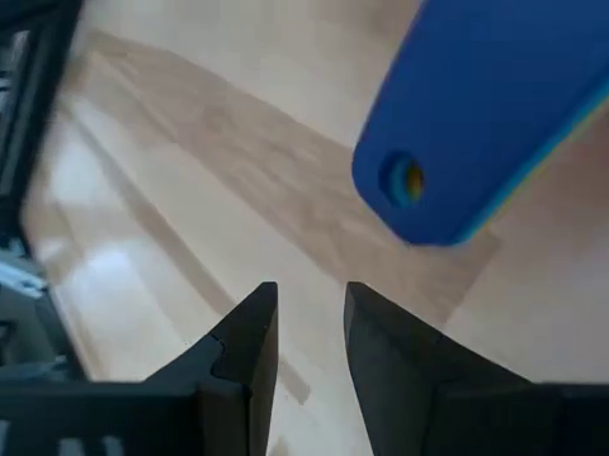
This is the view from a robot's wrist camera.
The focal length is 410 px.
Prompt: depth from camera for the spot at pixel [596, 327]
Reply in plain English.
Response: Looks like 0.110 m.

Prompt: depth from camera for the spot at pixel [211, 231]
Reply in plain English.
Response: Looks like 0.214 m.

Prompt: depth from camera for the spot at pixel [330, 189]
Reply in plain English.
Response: Looks like 0.167 m.

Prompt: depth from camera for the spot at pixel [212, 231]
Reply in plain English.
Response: Looks like 0.213 m.

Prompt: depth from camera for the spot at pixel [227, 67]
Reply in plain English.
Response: Looks like 0.218 m.

